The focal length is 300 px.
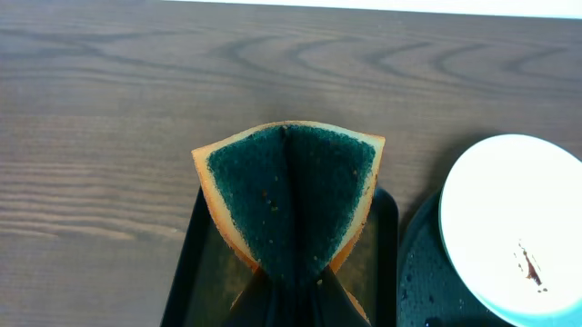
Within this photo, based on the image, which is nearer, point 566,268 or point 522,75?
point 566,268

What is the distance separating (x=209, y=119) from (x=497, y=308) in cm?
35.5

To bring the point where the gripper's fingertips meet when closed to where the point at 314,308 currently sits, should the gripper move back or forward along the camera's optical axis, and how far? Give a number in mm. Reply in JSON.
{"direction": "back", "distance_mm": 31}

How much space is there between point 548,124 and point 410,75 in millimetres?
185

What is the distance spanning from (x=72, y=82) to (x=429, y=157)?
0.448 m

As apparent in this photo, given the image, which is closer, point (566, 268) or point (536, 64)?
point (566, 268)

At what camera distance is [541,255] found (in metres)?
0.298

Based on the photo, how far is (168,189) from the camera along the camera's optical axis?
314 mm

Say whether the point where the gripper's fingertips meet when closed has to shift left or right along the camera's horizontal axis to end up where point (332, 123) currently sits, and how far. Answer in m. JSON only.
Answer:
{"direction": "right", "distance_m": 0.047}

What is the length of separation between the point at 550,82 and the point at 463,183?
9.49 inches

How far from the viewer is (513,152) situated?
318 mm

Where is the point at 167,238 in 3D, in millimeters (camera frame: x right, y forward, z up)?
(-126, 293, -74)

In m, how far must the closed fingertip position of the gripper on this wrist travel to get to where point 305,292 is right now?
0.023

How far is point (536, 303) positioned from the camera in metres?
0.278

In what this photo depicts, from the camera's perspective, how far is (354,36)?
42.4 cm

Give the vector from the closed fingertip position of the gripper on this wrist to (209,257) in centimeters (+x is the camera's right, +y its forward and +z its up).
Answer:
(-8.1, 19.1, -5.7)

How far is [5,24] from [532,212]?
696 millimetres

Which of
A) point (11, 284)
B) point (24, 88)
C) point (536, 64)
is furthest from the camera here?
point (536, 64)

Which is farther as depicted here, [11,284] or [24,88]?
[24,88]

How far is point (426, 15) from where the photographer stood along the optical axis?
45.0 centimetres

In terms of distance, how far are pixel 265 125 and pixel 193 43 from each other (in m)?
0.166

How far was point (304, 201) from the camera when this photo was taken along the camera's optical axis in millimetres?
83

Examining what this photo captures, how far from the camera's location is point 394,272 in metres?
0.259

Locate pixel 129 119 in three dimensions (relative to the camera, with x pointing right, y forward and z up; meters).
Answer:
(-0.195, 0.347, 0.053)

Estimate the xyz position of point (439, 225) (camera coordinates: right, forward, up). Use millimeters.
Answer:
(147, 297, -63)

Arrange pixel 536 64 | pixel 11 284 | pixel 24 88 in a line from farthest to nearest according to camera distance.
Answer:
pixel 536 64, pixel 24 88, pixel 11 284

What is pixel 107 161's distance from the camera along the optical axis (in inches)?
12.76
